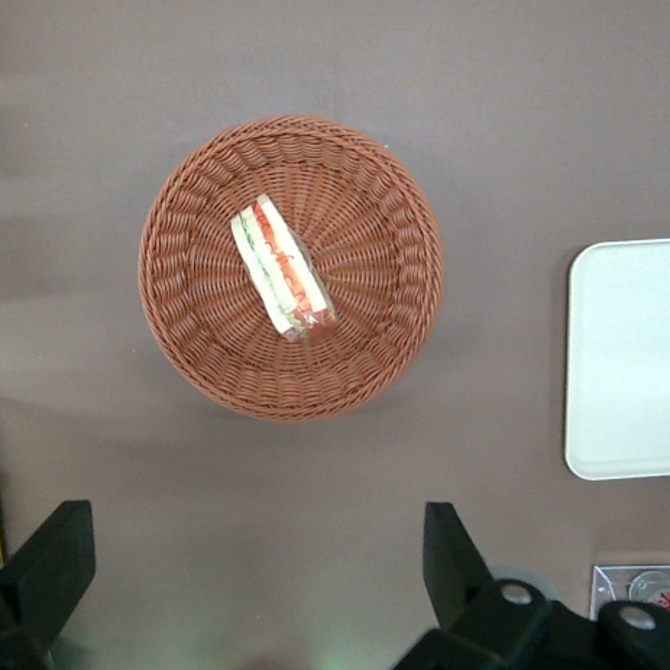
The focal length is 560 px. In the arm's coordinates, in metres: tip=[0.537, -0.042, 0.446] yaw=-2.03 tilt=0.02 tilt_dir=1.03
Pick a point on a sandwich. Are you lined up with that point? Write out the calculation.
Sandwich: at (282, 271)
Spot straight below the gripper: (295, 330)
Offset right in the picture ≈ -0.012 m
Offset up in the picture ≈ 0.049 m
Picture right, in the arm's axes = (cos(yaw), sin(yaw)) = (cos(-2.03), sin(-2.03)) = (-0.443, -0.896)
Picture up, in the arm's axes = (-sin(yaw), cos(yaw)) = (0.896, -0.443)
Move = offset right · picture right + offset up · picture up = -0.012 · (-0.443, -0.896) + 0.049 · (0.896, -0.443) = (0.049, -0.011) m
Target = tip + move = (0.537, -0.042) + (0.049, -0.011) = (0.586, -0.053) m
Length of the move = √(0.049² + (-0.011)²) = 0.050 m
Lined up (within 0.02 m)? 0.050 ≥ 0.02, so no
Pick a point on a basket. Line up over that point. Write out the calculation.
Basket: at (178, 310)
Spot straight below the gripper: (295, 330)
Offset right in the picture ≈ -0.123 m
Offset up in the picture ≈ 0.006 m
Picture right, in the arm's axes = (cos(yaw), sin(yaw)) = (cos(-2.03), sin(-2.03)) = (-0.443, -0.896)
Picture up, in the arm's axes = (-sin(yaw), cos(yaw)) = (0.896, -0.443)
Move = offset right · picture right + offset up · picture up = -0.123 · (-0.443, -0.896) + 0.006 · (0.896, -0.443) = (0.060, 0.108) m
Target = tip + move = (0.537, -0.042) + (0.060, 0.108) = (0.597, 0.066) m
Length of the move = √(0.060² + 0.108²) = 0.124 m
Lined up already (within 0.02 m)? 0.124 ≥ 0.02, so no
